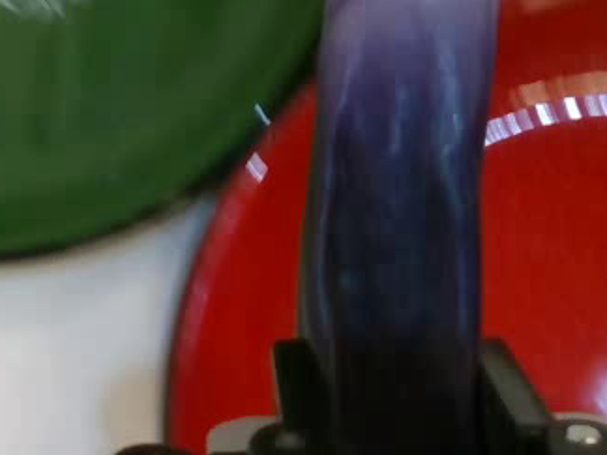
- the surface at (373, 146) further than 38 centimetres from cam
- no
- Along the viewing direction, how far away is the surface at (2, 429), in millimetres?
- 341 millimetres
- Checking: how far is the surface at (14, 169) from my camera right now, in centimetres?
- 34.4 centimetres
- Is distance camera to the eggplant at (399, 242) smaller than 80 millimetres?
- no
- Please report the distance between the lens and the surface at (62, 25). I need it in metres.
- 0.351 metres
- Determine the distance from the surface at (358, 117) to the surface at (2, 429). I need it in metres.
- 0.220 metres
